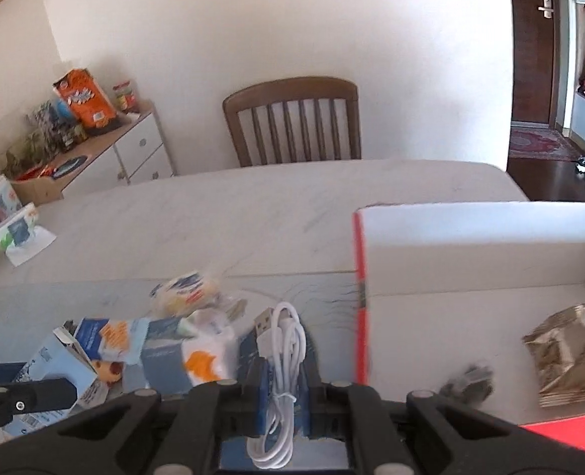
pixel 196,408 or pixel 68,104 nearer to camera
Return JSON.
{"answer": "pixel 196,408"}

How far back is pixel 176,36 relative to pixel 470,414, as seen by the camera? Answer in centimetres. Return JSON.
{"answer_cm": 103.9}

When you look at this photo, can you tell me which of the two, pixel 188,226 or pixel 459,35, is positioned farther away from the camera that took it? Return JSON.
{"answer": "pixel 459,35"}

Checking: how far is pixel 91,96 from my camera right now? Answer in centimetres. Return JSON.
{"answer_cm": 104.2}

